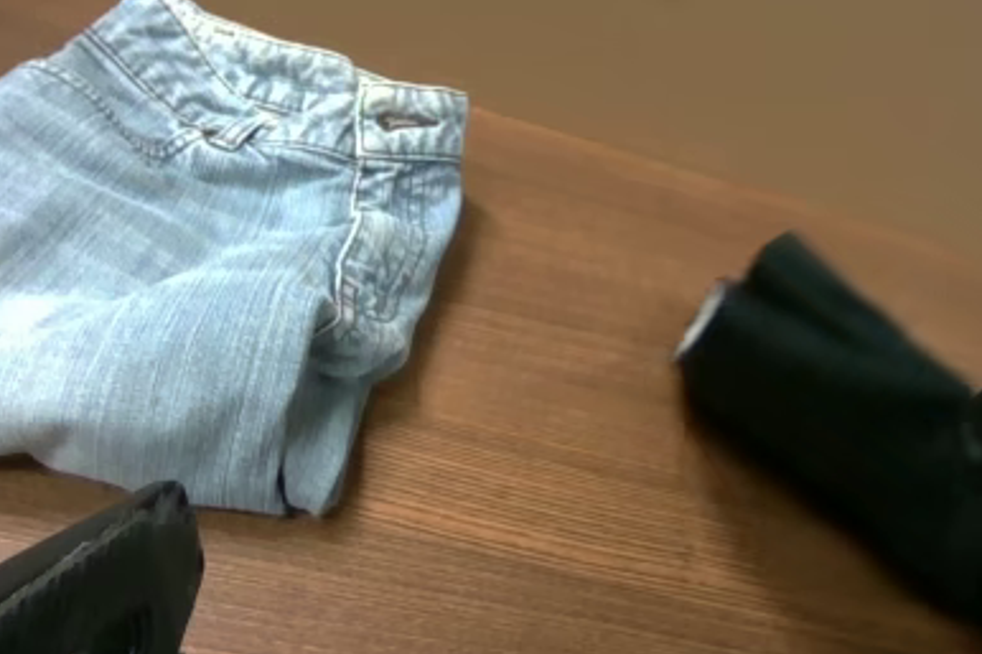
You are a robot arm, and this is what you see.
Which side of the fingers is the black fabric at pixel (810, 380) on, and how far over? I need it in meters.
Right 0.078 m
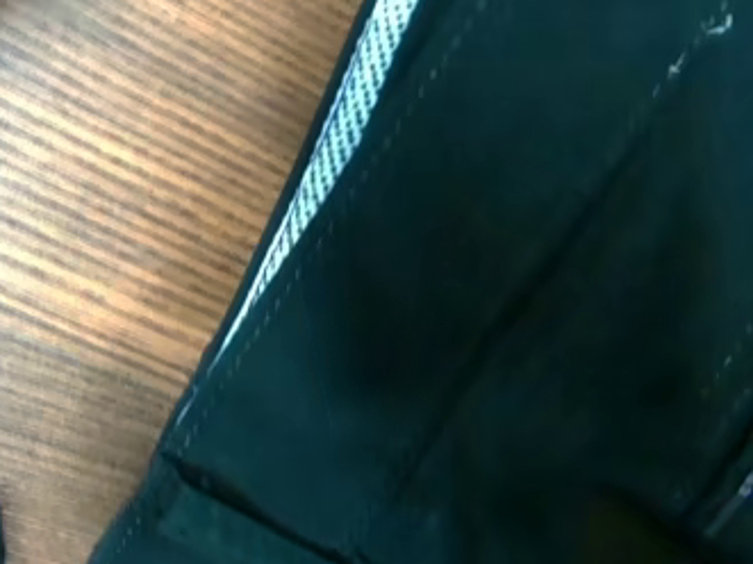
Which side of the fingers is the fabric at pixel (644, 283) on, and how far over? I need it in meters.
Right 0.068 m
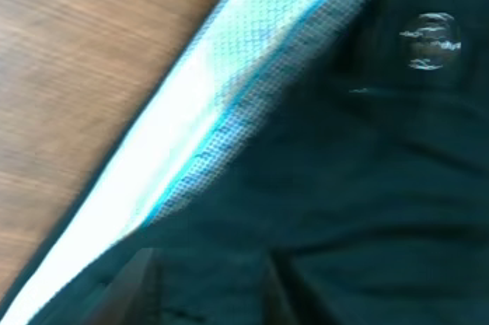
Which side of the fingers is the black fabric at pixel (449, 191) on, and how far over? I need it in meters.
Right 0.083 m
